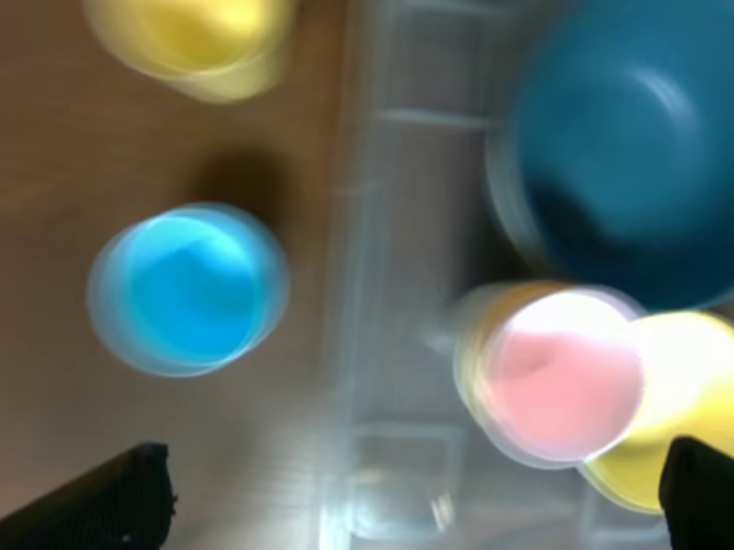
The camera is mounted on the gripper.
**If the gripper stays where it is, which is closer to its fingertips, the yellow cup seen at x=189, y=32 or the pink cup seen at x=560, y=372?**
The pink cup.

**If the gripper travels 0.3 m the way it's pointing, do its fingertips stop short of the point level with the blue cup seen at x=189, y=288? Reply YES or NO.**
NO.

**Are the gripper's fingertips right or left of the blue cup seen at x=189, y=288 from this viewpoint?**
Right.

